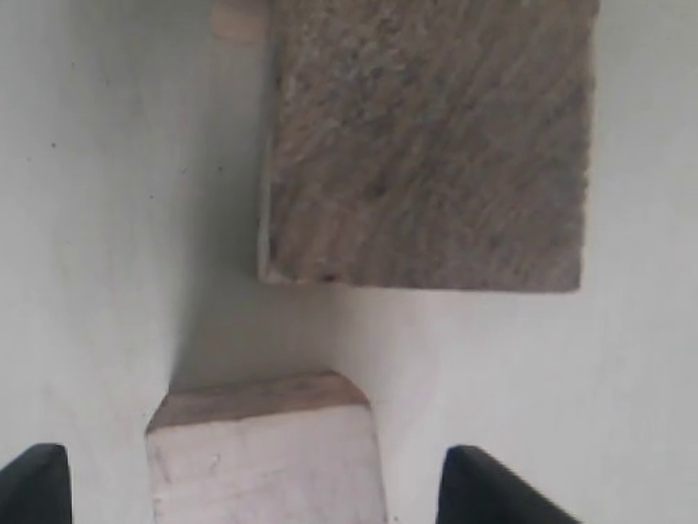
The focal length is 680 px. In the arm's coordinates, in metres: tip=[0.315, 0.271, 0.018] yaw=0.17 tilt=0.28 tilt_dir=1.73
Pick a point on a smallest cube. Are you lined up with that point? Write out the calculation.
Smallest cube: pixel (271, 506)
Going straight down, the gripper lands at: (250, 489)
Offset right in the picture ≈ 0.002 m
Offset up in the picture ≈ 0.003 m
Picture right, in the arm's axes = (cos(yaw), sin(yaw)) = (cos(0.17), sin(0.17)) = (0.986, 0.169)
Picture up, in the arm's axes = (-sin(yaw), cos(yaw)) = (-0.169, 0.986)
Move = offset right × picture right + offset up × picture up = 0.002 × (0.986, 0.169) + 0.003 × (-0.169, 0.986) = (0.001, 0.003) m
Goal = tip + move = (0.315, 0.271) + (0.001, 0.003) = (0.316, 0.274) m
Length of the move = √(0.001² + 0.003²) = 0.003 m
Lined up (within 0.02 m)? 0.003 < 0.02, so yes
